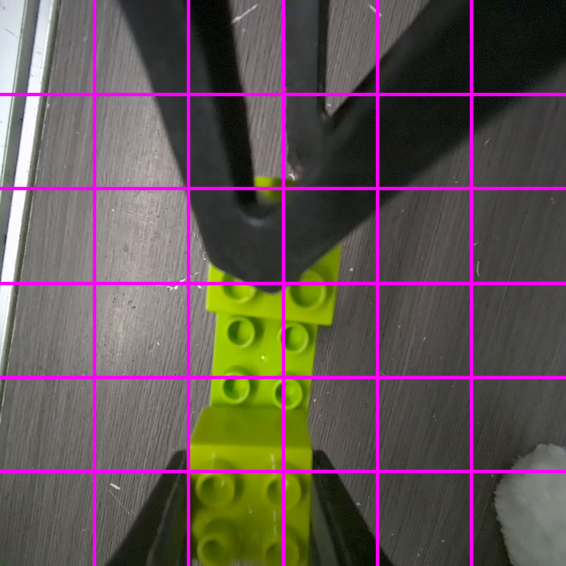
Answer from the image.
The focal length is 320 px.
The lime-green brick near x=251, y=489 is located 1.6 cm from the end effector's fingertips.
